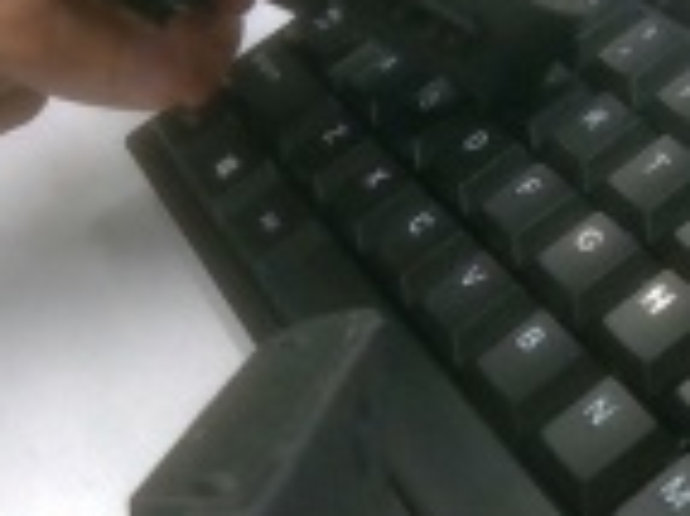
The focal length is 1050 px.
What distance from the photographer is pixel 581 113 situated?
195mm

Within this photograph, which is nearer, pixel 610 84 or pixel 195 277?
pixel 610 84

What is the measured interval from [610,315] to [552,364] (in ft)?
0.040

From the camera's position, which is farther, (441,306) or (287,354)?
(441,306)

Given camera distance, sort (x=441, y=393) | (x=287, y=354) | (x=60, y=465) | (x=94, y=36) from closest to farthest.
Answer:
1. (x=287, y=354)
2. (x=441, y=393)
3. (x=94, y=36)
4. (x=60, y=465)

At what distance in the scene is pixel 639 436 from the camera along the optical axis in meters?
0.146

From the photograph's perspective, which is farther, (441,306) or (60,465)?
(60,465)

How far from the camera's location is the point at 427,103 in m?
0.216

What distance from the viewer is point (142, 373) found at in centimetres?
23.2

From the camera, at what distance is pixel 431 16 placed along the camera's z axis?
19.6cm

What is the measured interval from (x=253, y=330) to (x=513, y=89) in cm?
6.8

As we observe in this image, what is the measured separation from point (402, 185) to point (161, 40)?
4.9cm

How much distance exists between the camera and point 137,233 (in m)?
0.264

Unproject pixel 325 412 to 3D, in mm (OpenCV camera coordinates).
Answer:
(-1, 12, 83)

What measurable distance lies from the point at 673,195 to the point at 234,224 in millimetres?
91

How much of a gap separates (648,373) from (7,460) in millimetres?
140

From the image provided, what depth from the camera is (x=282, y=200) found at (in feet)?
0.717

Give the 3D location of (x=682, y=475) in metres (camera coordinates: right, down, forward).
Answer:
(0.047, 0.030, 0.140)

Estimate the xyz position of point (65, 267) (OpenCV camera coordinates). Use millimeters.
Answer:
(-63, 3, 267)

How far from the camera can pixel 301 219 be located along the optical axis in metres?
0.213

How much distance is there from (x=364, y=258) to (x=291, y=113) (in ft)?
0.156

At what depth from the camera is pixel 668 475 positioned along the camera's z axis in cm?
14.1

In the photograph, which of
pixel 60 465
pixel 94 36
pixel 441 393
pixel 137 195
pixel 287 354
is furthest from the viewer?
pixel 137 195
